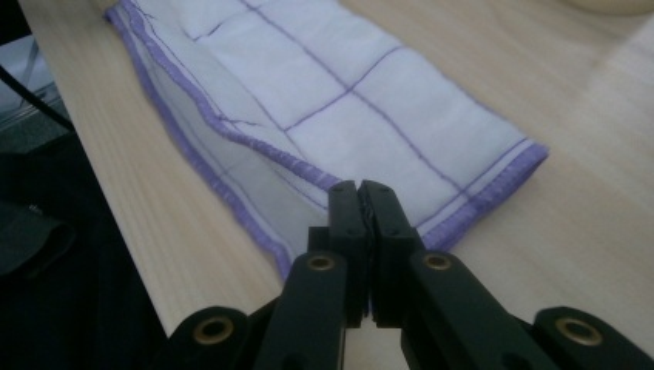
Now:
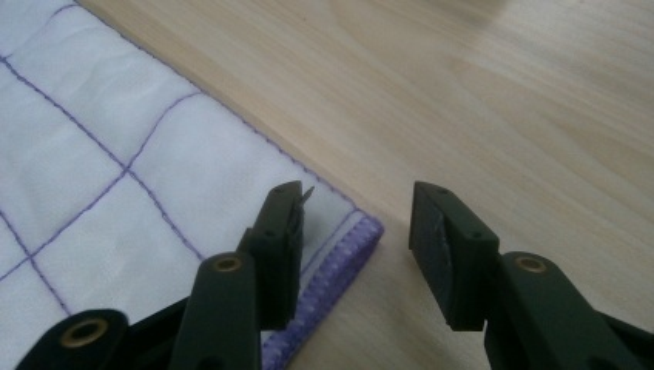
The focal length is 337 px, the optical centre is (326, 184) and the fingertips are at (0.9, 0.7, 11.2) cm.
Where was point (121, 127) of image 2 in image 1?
[350, 61]
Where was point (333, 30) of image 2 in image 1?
[495, 27]
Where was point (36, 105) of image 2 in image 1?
[281, 40]
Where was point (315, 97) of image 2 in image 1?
[484, 70]
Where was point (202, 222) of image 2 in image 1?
[414, 126]
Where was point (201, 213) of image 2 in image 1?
[413, 120]
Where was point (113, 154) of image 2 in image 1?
[339, 79]
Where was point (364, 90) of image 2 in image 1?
[521, 71]
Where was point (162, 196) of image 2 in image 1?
[384, 106]
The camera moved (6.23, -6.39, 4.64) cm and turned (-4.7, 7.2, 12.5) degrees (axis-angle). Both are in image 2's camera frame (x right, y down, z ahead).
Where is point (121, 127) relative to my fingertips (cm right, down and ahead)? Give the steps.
In image 1: (350, 61)
Lens distortion: small
Corrected for the turn = (350, 61) rotated by (4.7, -7.2, -12.5) degrees = (277, 31)
Disparity in x = 277 − 121 = 156 px
Pixels from centre = 277 − 326 = -49 px
Depth = (focal length × move right − pixels from centre × move ahead) / disparity = (337 × 6.23 − (-49) × 4.64) / 156 = (2099.51 − (-227.36)) / 156 = 2326.87 / 156 = 14.9 cm
Right of the camera ≈ -9.2 cm
Down from the camera ≈ -2.6 cm
Offset = (right, down, depth) − fingertips = (-9.2, -2.6, 14.9) − (0.9, 0.7, 11.2) = (-10.1, -3.3, 3.7) cm
Is that point where the fingertips would close? no
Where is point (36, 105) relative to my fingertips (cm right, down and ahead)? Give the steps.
In image 1: (281, 40)
Lens distortion: small
Corrected for the turn = (281, 40) rotated by (4.7, -7.2, -12.5) degrees = (199, 20)
Disparity in x = 199 − 36 = 163 px
Pixels from centre = 199 − 326 = -127 px
Depth = (focal length × move right − pixels from centre × move ahead) / disparity = (337 × 6.23 − (-127) × 4.64) / 163 = (2099.51 − (-589.28)) / 163 = 2688.79 / 163 = 16.5 cm
Right of the camera ≈ -14.4 cm
Down from the camera ≈ -3.9 cm
Offset = (right, down, depth) − fingertips = (-14.4, -3.9, 16.5) − (0.9, 0.7, 11.2) = (-15.3, -4.6, 5.3) cm
Is that point where the fingertips would close? no
